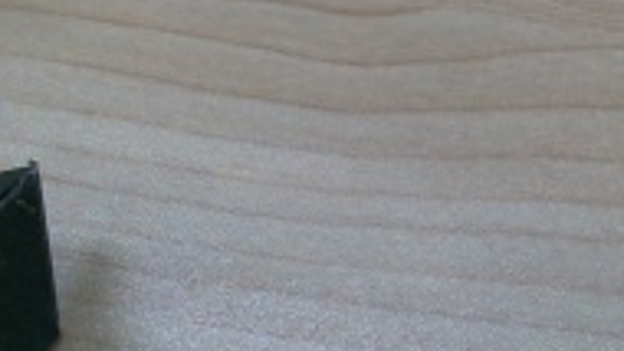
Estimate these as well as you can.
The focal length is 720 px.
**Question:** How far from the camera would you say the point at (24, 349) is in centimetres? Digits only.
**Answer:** 7.9

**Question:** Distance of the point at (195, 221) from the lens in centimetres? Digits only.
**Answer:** 10.5

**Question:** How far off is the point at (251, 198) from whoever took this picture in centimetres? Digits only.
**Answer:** 10.6

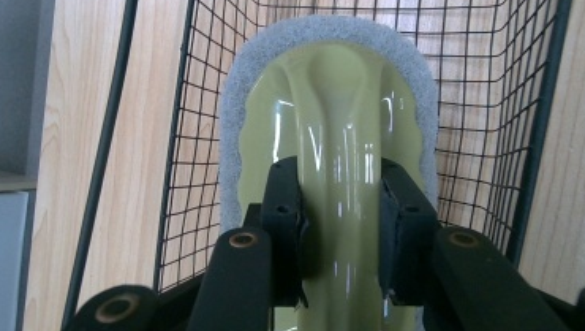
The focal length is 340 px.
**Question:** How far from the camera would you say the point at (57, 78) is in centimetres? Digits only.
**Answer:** 31.7

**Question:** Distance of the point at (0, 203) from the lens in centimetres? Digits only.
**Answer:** 112.3

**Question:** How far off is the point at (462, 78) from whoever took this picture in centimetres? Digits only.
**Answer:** 18.3

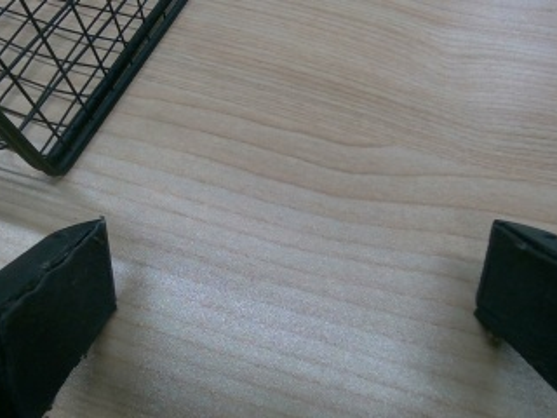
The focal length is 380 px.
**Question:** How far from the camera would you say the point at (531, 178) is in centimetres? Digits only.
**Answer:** 11.7

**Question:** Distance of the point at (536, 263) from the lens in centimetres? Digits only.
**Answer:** 7.2

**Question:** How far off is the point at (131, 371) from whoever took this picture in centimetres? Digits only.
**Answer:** 8.9

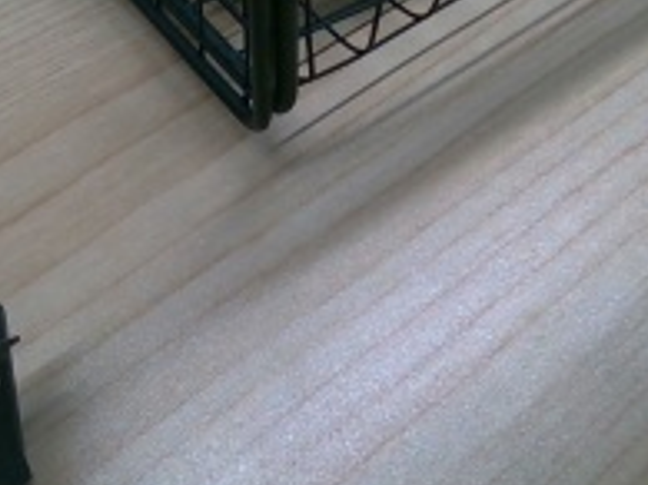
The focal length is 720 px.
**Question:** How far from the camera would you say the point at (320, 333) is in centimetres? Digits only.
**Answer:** 10.6

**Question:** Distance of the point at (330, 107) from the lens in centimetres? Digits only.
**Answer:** 12.7

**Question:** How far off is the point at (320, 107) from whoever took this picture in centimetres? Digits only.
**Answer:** 12.7

